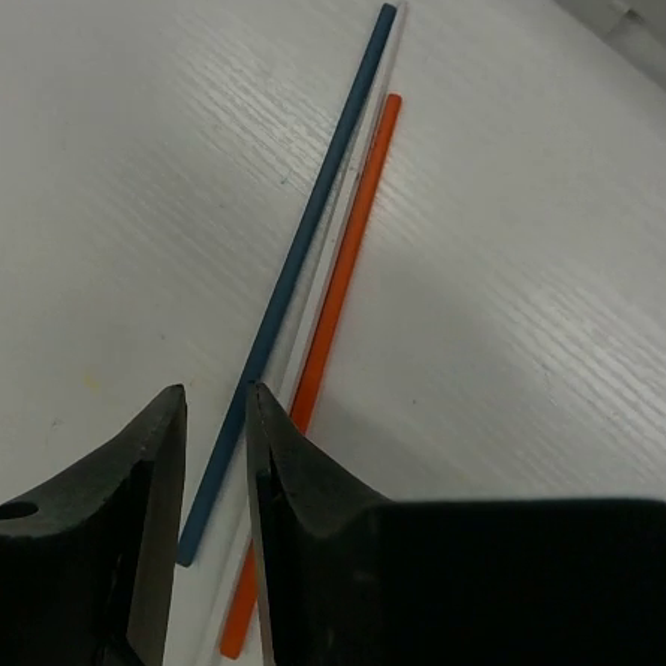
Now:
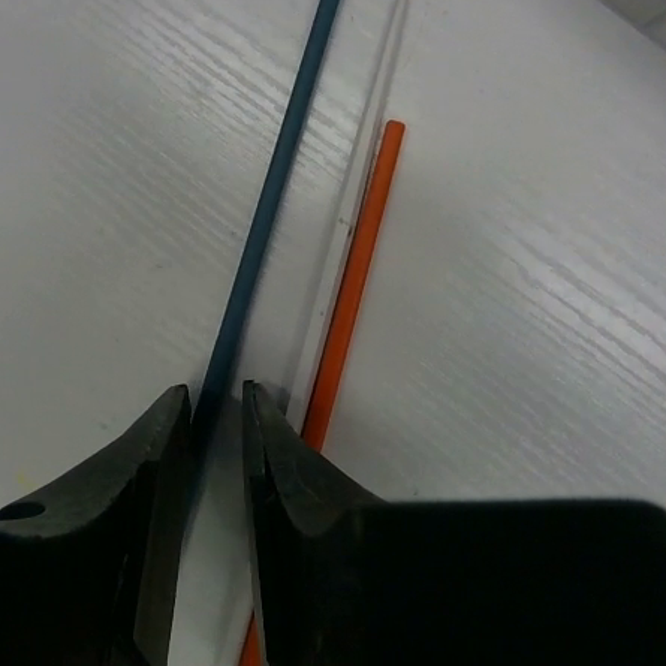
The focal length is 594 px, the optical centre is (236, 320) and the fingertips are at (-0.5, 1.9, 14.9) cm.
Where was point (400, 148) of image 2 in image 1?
[397, 119]
